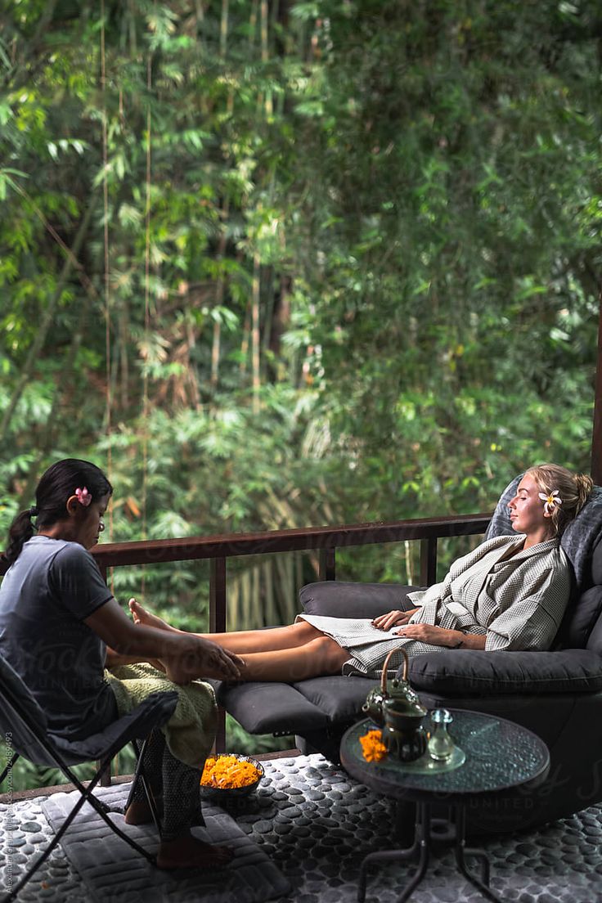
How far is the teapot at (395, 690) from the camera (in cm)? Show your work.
Opposite edges: (402, 648), (377, 723)
Actual size ≈ 18.7 cm
Size in the image = √((402 − 377)² + (723 − 648)²) = 79 px
Focal length ≈ 990 px
Depth = focal length × actual size / size in the image = 990 × 18.7 / 79 = 234.3 cm
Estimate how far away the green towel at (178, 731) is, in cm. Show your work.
Opposite edges: (106, 680), (216, 718)
Actual size ≈ 30.1 cm
Size in the image = √((216 − 106)² + (718 − 680)²) = 116 px
Depth = focal length × actual size / size in the image = 990 × 30.1 / 116 = 256.9 cm
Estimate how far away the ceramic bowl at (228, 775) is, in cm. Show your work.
Opposite edges: (201, 777), (262, 777)
Actual size ≈ 17.6 cm
Size in the image = 262 − 201 = 61 px
Depth = focal length × actual size / size in the image = 990 × 17.6 / 61 = 285.6 cm
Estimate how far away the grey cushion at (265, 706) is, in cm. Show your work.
Opposite edges: (222, 709), (319, 709)
Actual size ≈ 25.4 cm
Size in the image = 319 − 222 = 97 px
Depth = focal length × actual size / size in the image = 990 × 25.4 / 97 = 259.2 cm
